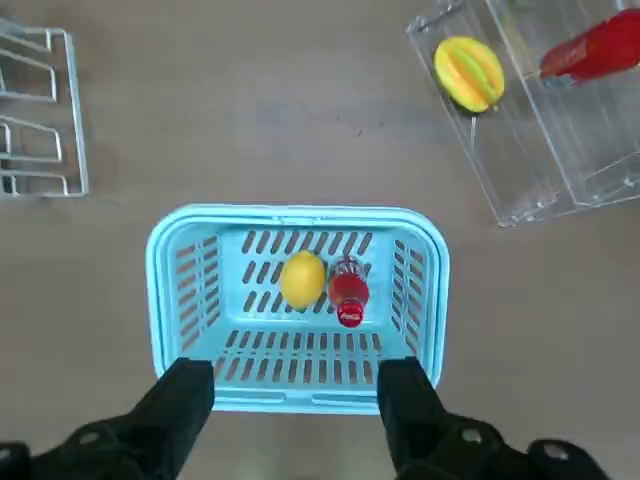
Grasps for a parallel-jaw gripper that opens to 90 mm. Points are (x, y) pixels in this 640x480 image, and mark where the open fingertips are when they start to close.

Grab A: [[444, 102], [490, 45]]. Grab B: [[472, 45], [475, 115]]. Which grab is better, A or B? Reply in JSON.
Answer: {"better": "A", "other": "slips"}

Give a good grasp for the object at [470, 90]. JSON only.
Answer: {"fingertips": [[445, 103], [489, 44]]}

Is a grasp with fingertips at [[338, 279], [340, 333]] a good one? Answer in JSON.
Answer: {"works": true}

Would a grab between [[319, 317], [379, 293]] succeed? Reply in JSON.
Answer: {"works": true}

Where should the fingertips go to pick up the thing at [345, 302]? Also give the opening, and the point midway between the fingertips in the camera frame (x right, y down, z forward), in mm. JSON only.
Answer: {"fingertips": [[323, 292], [378, 308]], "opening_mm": 65, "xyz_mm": [31, 63, 435]}

